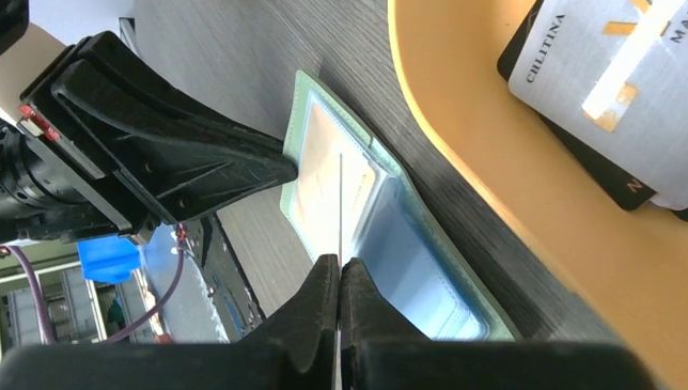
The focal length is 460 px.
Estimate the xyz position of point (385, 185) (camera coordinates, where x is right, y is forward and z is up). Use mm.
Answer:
(17, 190, 4)

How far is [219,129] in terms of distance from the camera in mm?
249

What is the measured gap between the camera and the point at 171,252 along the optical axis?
0.653 m

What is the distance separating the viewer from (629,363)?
33mm

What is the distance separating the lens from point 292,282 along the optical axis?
0.312m

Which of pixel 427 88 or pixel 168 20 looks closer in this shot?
pixel 427 88

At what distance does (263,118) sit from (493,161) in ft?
0.723

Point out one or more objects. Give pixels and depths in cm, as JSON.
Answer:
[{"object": "orange dish", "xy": [479, 151], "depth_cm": 10.6}]

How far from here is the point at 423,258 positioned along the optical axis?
177mm

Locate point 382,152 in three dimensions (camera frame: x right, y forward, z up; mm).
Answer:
(16, 192, 18)

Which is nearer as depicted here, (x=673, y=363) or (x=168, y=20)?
(x=673, y=363)

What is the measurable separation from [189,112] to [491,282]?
0.176 meters

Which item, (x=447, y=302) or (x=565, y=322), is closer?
(x=565, y=322)

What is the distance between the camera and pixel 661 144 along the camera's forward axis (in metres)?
0.095

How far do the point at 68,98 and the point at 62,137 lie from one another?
0.019m

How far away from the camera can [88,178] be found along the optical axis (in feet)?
0.780

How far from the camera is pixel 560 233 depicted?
0.093 metres

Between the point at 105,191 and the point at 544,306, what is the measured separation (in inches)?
8.60
